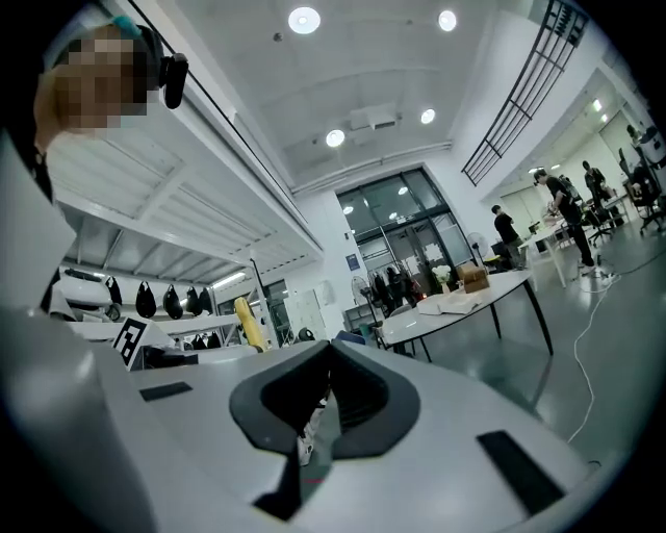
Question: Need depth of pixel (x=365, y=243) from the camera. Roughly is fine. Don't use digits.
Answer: Four hundred eighty-four centimetres.

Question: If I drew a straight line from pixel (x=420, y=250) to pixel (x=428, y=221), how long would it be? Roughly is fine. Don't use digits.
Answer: One hundred seven centimetres.

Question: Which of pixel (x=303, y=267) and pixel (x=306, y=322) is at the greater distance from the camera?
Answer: Pixel (x=303, y=267).

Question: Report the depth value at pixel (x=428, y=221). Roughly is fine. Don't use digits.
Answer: Four hundred sixty-three centimetres.

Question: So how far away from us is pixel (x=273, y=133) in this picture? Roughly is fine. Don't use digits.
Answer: Three hundred forty-three centimetres.

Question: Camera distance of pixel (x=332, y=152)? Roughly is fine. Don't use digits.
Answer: Four hundred seventy-six centimetres.

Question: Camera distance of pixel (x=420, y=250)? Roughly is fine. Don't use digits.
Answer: Four hundred fifty-one centimetres.

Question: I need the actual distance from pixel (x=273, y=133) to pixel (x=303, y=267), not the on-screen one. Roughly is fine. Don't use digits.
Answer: Three hundred ninety-four centimetres.

